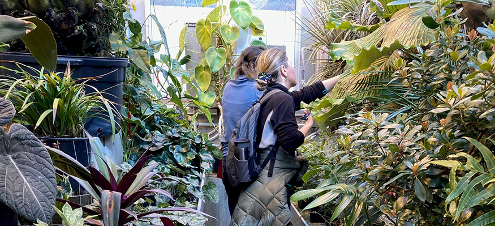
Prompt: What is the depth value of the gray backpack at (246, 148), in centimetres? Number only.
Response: 234.6

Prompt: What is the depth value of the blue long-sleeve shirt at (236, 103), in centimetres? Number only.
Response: 289.7

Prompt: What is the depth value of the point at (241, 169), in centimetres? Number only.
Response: 232.3

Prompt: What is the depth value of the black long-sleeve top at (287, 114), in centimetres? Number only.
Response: 234.5

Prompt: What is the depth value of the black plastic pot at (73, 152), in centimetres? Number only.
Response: 182.0

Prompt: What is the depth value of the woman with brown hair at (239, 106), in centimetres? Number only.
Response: 288.9

